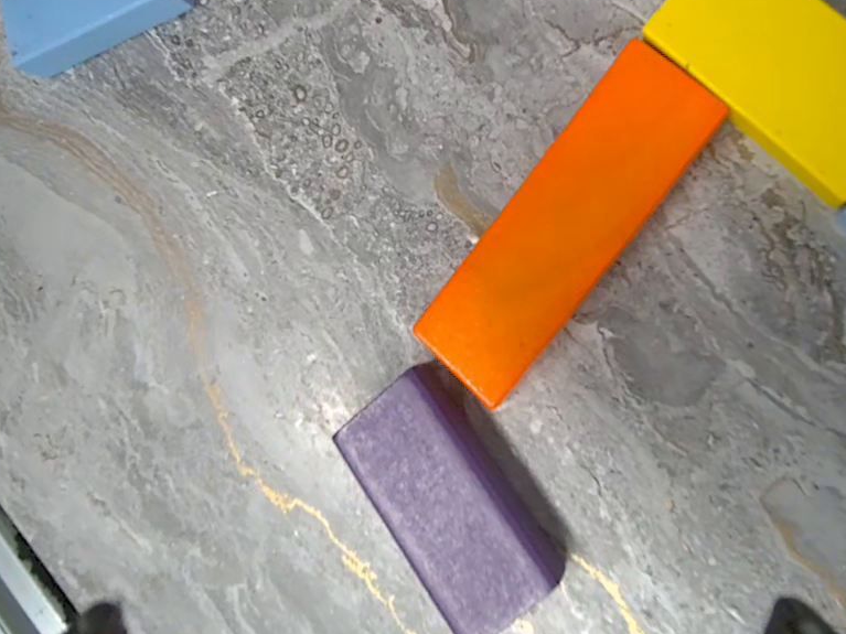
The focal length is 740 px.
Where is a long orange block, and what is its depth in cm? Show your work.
Pixel: (642, 126)
Edges: (453, 371), (683, 72)
Size in pixels = sqrt((683 - 453)**2 + (371 - 72)**2) = 377 px
Physical size ~ 8.9 cm
Distance = focal length * physical size / size in pixels = 740 * 8.9 / 377 = 17.5 cm
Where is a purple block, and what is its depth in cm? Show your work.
Pixel: (488, 562)
Edges: (396, 541), (502, 470)
Size in pixels = sqrt((502 - 396)**2 + (541 - 470)**2) = 128 px
Physical size ~ 3.1 cm
Distance = focal length * physical size / size in pixels = 740 * 3.1 / 128 = 17.9 cm
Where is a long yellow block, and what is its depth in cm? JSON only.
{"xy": [826, 98], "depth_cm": 16.8}
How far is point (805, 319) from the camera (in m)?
0.180
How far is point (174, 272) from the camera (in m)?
0.230
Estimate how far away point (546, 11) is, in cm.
20.5
